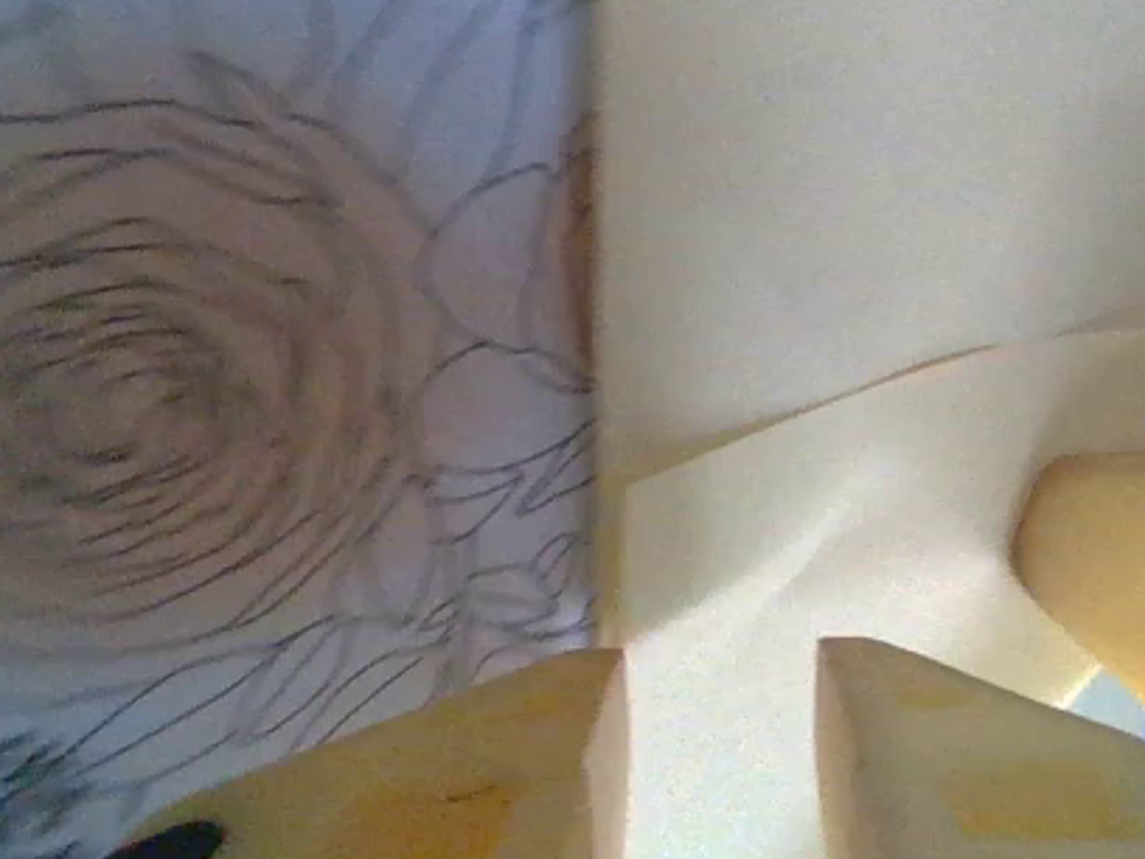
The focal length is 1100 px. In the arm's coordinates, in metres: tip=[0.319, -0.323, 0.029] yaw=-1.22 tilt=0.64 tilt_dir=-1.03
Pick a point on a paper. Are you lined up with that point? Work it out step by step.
Paper: pixel (1003, 15)
Where the gripper would land if lowered straight down: (654, 634)
Error right in the picture ≈ 0.040 m
Error up in the picture ≈ 0.055 m
Picture right, in the arm's axes = (cos(yaw), sin(yaw)) = (cos(-1.22), sin(-1.22)) = (0.344, -0.939)
Picture up, in the arm's axes = (-sin(yaw), cos(yaw)) = (0.939, 0.344)
Move = error right × picture right + error up × picture up = 0.040 × (0.344, -0.939) + 0.055 × (0.939, 0.344) = (0.065, -0.019) m
Goal = tip + move = (0.319, -0.323) + (0.065, -0.019) = (0.384, -0.342) m
Distance to move = √(0.065² + (-0.019)²) = 0.068 m
Lined up (within 0.02 m)? 0.068 ≥ 0.02, so no
